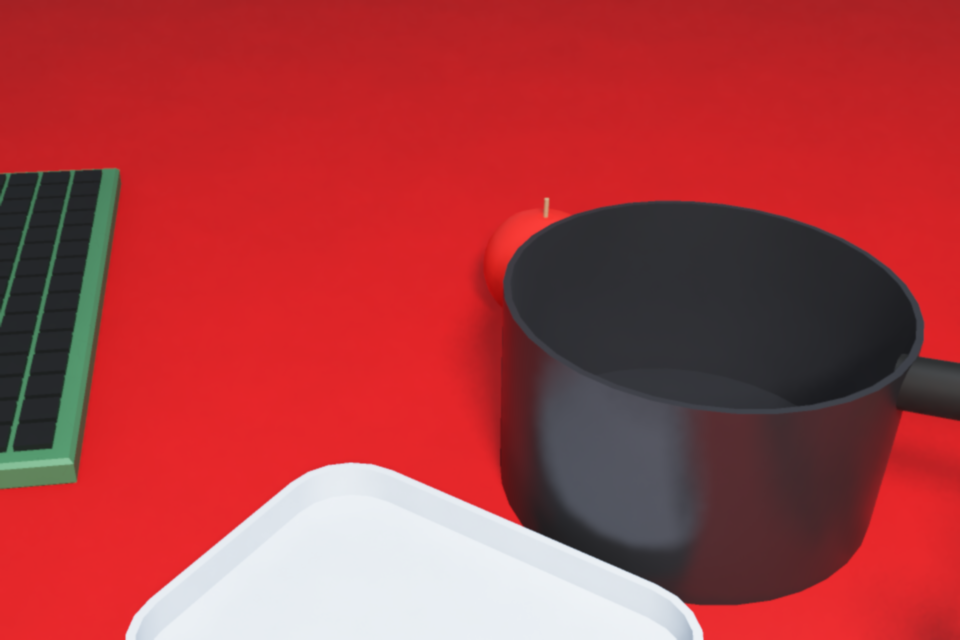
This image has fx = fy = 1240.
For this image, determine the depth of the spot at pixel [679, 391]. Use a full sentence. The picture puts the spot at pixel [679, 391] at a depth of 0.607 meters.
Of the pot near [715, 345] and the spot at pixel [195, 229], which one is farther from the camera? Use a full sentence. Comparing the pot near [715, 345] and the spot at pixel [195, 229], the more distant object is the spot at pixel [195, 229].
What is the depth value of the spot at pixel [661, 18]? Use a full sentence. The camera is separated from the spot at pixel [661, 18] by 1.116 meters.
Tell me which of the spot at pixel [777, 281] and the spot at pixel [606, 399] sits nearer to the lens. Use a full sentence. Comparing how far the spot at pixel [777, 281] and the spot at pixel [606, 399] are from the camera, the nearer is the spot at pixel [606, 399].
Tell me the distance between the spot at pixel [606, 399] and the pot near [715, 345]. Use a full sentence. Measured in 3D, the distance from the spot at pixel [606, 399] to the pot near [715, 345] is 0.176 meters.
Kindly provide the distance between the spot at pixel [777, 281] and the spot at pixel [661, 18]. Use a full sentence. The distance of the spot at pixel [777, 281] from the spot at pixel [661, 18] is about 0.591 meters.
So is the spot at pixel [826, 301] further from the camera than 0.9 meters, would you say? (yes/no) No.
